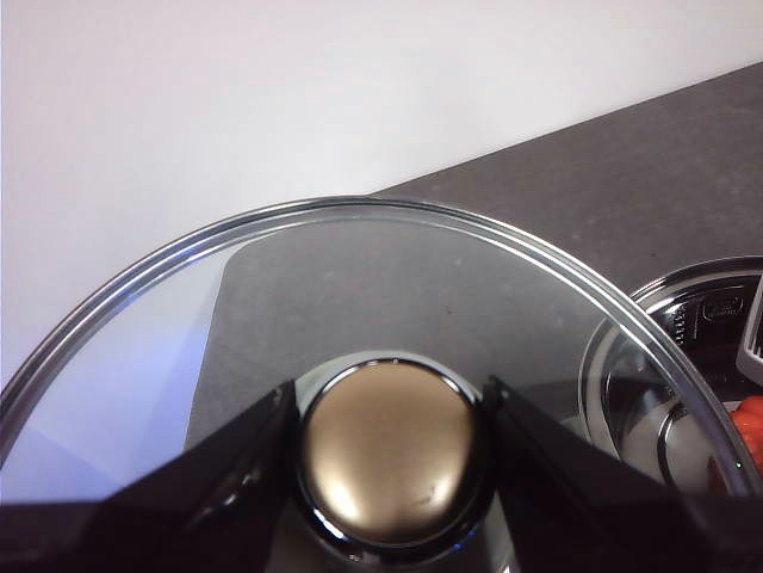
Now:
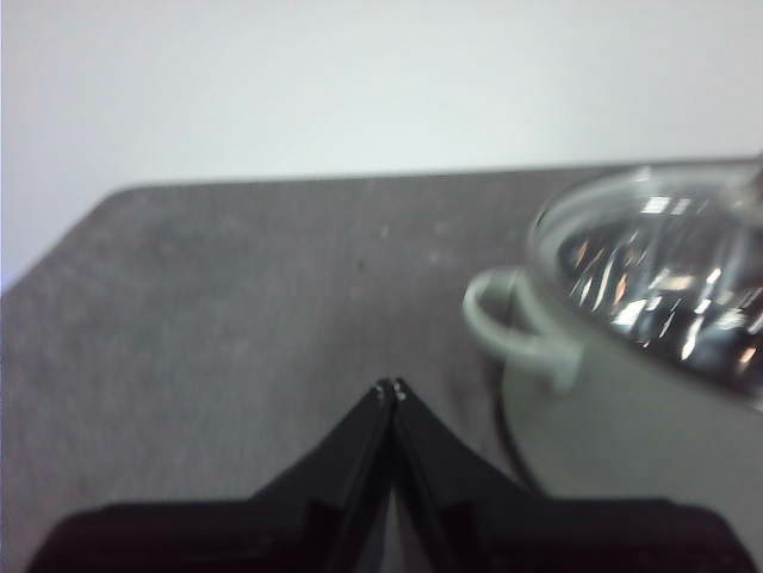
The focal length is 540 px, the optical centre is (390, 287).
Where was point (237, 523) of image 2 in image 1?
on the gripper
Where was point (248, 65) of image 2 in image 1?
[304, 129]
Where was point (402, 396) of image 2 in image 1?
on the gripper
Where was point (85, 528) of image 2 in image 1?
on the gripper
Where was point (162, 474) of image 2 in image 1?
hidden
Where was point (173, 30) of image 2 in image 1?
[235, 123]
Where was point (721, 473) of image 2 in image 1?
out of view
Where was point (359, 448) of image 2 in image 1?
on the gripper
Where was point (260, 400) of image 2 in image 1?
hidden
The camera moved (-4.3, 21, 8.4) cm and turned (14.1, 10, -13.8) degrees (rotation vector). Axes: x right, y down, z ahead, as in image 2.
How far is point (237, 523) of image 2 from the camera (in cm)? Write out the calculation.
Same point in image 1: it moves with the camera, so can't triangulate
Estimated depth ≈ 5.5 cm
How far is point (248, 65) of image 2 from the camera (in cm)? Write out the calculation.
Same point in image 1: (304, 129)
Lens distortion: small
Without the rotation = (304, 129) rotated by (-14.1, -10, 13.8) degrees = (235, 235)
Shift in y = 235 - 65 = 170 px
Pixels from centre = 235 - 287 = -52 px
Depth = (focal length · move down - pixels from centre · move ahead) / shift = (540 · 21 - (-52) · 8.4) / 170 = (11340 - (-436.8)) / 170 = 11776.8 / 170 = 69.3 cm
